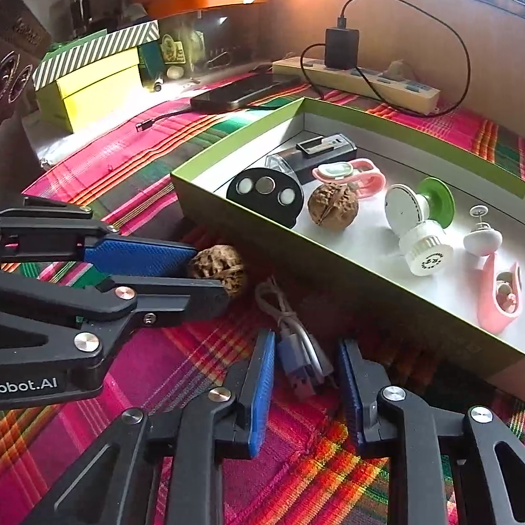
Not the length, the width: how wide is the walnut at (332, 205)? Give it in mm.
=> ~29 mm
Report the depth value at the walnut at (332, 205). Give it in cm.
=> ~15.7 cm
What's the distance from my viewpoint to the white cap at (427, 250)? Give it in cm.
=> ~13.5 cm
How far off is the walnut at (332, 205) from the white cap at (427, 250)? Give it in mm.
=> ~56 mm
